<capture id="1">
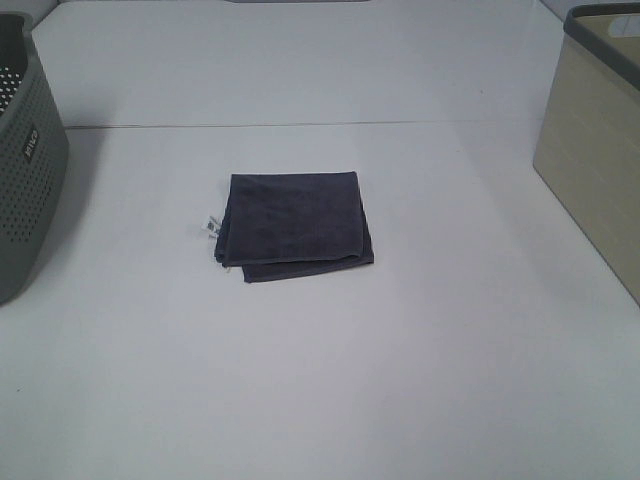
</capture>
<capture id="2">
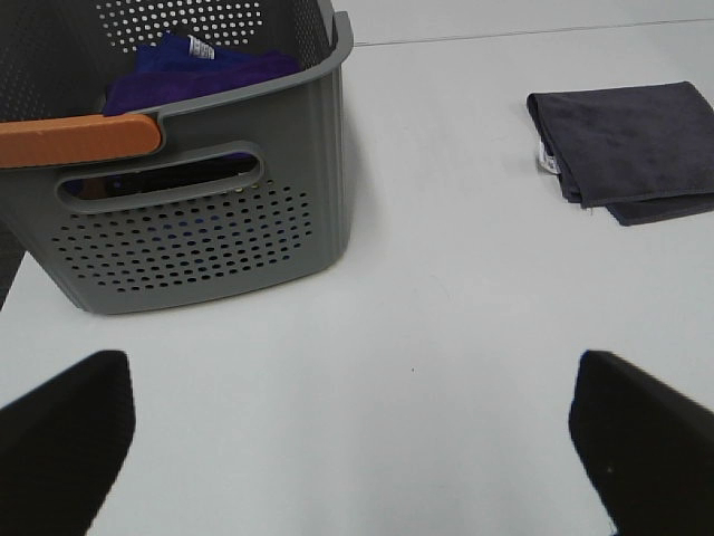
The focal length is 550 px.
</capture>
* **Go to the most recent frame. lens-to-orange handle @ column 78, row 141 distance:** 26.9 centimetres
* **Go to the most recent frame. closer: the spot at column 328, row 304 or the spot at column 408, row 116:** the spot at column 328, row 304
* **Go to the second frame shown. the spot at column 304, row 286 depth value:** 42.0 centimetres
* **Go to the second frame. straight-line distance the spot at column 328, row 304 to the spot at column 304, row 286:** 2.5 centimetres
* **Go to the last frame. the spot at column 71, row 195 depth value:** 31.1 centimetres
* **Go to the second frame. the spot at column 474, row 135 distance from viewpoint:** 52.5 centimetres
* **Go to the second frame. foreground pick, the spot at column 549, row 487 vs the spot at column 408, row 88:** the spot at column 549, row 487
